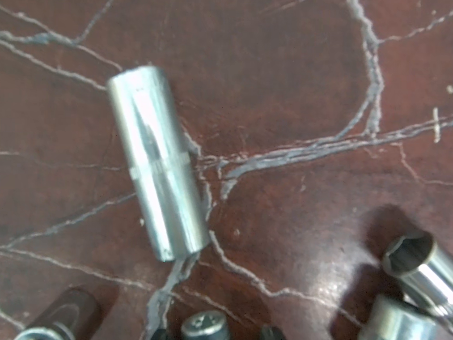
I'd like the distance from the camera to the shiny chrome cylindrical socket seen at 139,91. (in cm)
I'd estimate 7.7 centimetres.
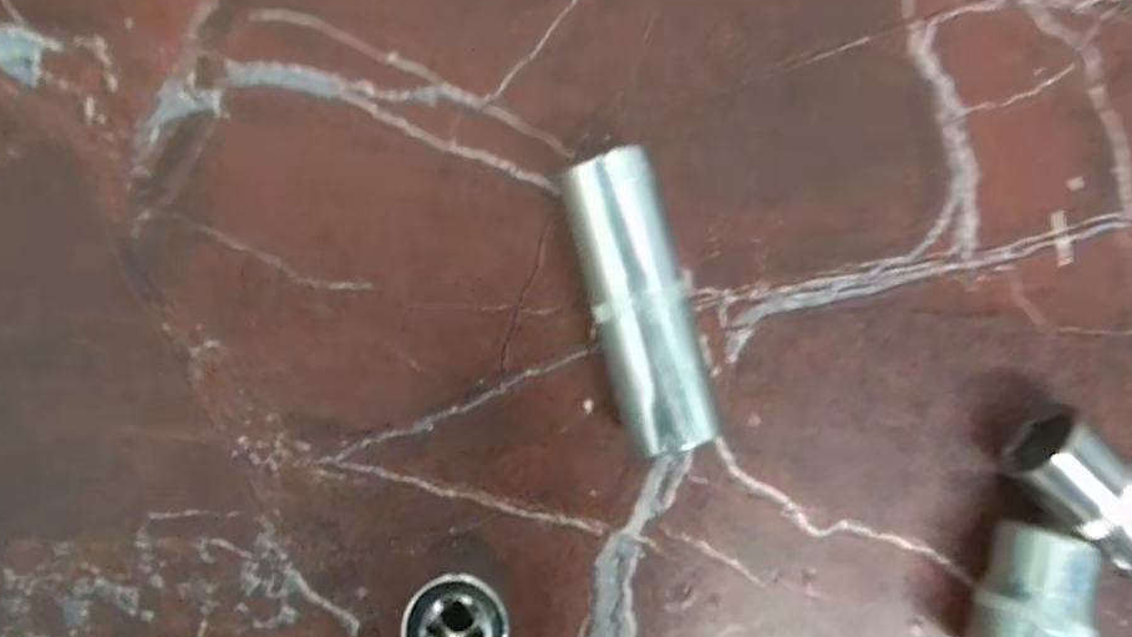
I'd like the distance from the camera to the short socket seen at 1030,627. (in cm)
I'd estimate 13.7 centimetres.
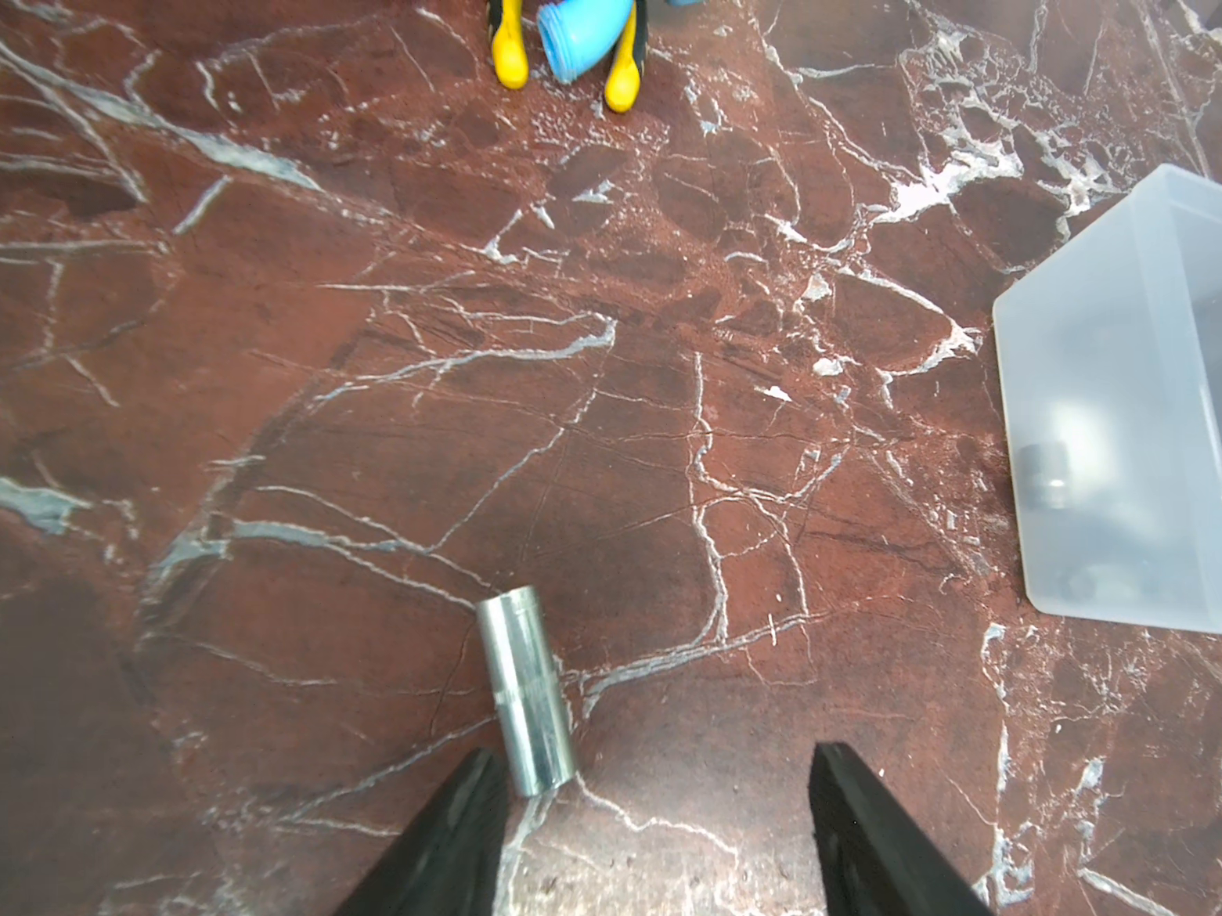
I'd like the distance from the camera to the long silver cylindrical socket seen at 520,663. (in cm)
I'd estimate 13.7 centimetres.
